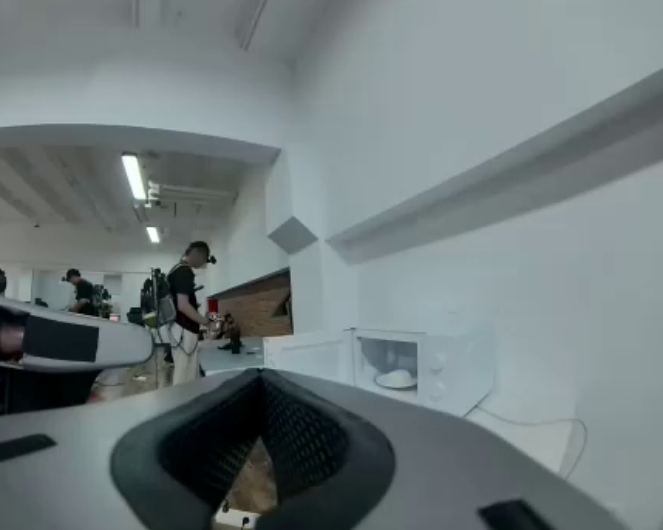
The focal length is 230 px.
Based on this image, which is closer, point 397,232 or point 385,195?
point 385,195

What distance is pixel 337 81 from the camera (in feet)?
3.878

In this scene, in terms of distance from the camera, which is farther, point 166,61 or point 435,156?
point 166,61

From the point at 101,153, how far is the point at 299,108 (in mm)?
2692

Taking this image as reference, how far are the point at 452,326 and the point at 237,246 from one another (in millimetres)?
2892

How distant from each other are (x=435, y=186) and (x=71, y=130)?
1973mm

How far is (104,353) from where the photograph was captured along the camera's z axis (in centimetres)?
8.3

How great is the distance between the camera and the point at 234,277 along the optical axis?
3223 mm

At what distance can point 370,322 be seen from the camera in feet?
4.223

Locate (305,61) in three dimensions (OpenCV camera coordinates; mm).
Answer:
(-114, -1584, 1463)

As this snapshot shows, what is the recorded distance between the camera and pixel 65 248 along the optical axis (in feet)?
10.368

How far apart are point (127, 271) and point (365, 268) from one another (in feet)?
18.111

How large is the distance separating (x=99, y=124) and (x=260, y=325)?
255.1cm

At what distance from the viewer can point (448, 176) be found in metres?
0.762

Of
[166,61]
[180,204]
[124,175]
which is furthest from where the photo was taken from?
[180,204]

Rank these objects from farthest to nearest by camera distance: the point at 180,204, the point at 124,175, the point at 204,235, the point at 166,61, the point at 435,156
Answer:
the point at 204,235 → the point at 180,204 → the point at 124,175 → the point at 166,61 → the point at 435,156

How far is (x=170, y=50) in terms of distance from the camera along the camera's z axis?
3.387 ft

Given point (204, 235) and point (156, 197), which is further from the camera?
point (204, 235)

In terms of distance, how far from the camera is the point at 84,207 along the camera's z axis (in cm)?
278.9

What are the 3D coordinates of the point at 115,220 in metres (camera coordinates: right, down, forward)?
(-4.663, -0.973, 3.646)

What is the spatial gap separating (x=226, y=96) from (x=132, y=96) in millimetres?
634

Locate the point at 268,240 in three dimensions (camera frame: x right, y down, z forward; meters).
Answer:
(-0.604, -0.239, 2.184)

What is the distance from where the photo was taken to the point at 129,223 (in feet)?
12.997
